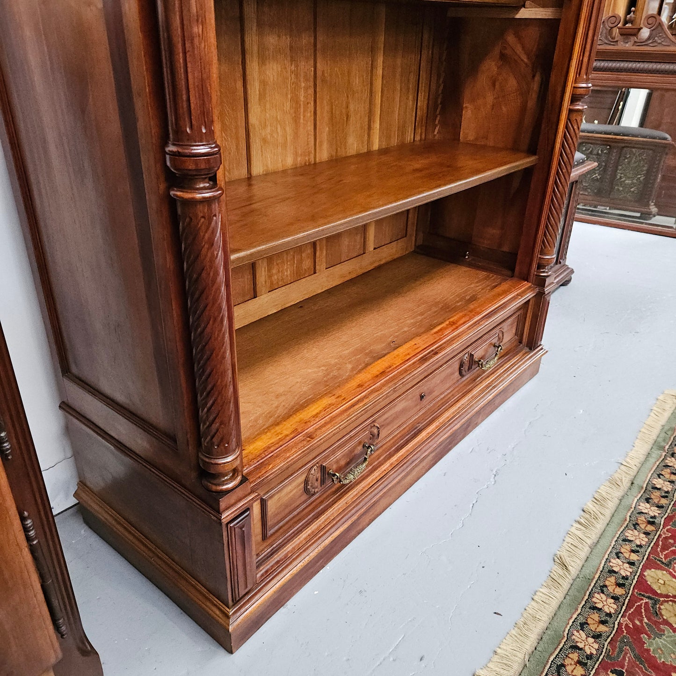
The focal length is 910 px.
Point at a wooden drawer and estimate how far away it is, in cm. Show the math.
Location: (384, 430)
Endpoints: (262, 527), (524, 320)
Apparent size = sqrt((524 - 262)^2 + (527 - 320)^2) = 334 px
True size ≈ 90.3 cm
Depth = focal length * true size / apparent size = 910 * 90.3 / 334 = 246.0 cm
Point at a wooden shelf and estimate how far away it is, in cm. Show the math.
Location: (353, 192)
Endpoints: (228, 224), (534, 156)
Apparent size = sqrt((534 - 228)^2 + (224 - 156)^2) = 313 px
True size ≈ 80.0 cm
Depth = focal length * true size / apparent size = 910 * 80.0 / 313 = 232.6 cm
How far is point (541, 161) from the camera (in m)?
2.776
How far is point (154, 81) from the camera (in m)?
1.729
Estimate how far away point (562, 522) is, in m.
2.505
